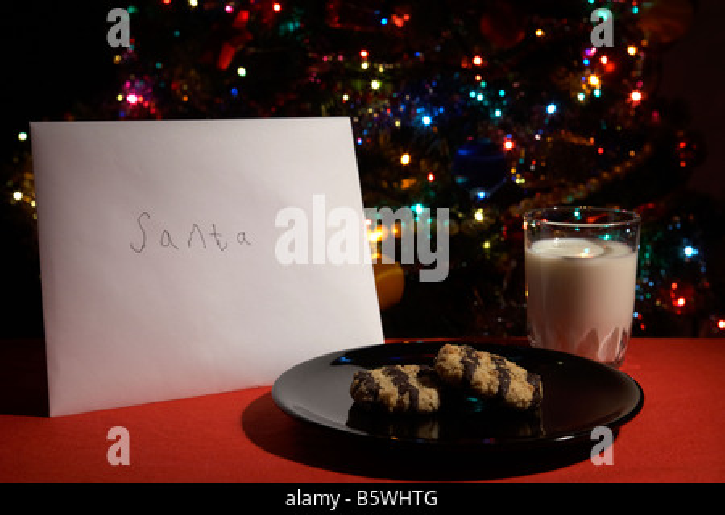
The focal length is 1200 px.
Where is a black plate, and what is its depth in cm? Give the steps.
Position in the image: (469, 419)
Endpoints: (273, 393), (643, 403)
Apparent size = sqrt((643 - 273)**2 + (403 - 393)**2) = 370 px
Physical size ~ 23.2 cm
Distance from the camera = focal length * physical size / apparent size = 1200 * 23.2 / 370 = 75.2 cm
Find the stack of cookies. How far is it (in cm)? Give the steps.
Position in the image: (447, 382)
Endpoints: (350, 387), (540, 379)
Apparent size = sqrt((540 - 350)**2 + (387 - 379)**2) = 190 px
Physical size ~ 11.7 cm
Distance from the camera = focal length * physical size / apparent size = 1200 * 11.7 / 190 = 73.9 cm
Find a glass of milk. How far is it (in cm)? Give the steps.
Position in the image: (582, 280)
Endpoints: (577, 208), (585, 356)
Apparent size = sqrt((585 - 577)**2 + (356 - 208)**2) = 148 px
Physical size ~ 10.9 cm
Distance from the camera = focal length * physical size / apparent size = 1200 * 10.9 / 148 = 88.4 cm
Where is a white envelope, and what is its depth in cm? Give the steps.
Position in the image: (189, 256)
Endpoints: (44, 285), (363, 221)
Apparent size = sqrt((363 - 44)**2 + (285 - 221)**2) = 325 px
Physical size ~ 22.3 cm
Distance from the camera = focal length * physical size / apparent size = 1200 * 22.3 / 325 = 82.3 cm
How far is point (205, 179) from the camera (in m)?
0.838
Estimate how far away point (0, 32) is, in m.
1.248
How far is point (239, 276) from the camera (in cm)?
84.6
